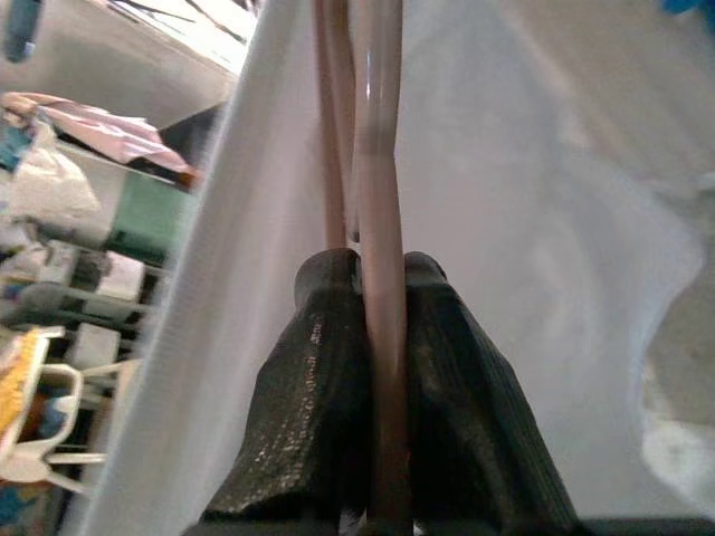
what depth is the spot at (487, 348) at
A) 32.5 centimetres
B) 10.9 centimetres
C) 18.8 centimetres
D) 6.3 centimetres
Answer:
D
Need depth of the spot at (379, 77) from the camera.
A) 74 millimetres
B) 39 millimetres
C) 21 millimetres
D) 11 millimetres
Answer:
A
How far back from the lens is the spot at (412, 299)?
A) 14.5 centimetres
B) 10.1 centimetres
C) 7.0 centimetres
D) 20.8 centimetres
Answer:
C
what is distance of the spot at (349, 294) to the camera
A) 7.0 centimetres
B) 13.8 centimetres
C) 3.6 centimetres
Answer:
A
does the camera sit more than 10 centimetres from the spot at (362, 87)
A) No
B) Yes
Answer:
A
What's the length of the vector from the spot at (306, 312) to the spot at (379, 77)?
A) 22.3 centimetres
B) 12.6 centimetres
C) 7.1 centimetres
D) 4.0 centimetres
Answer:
D
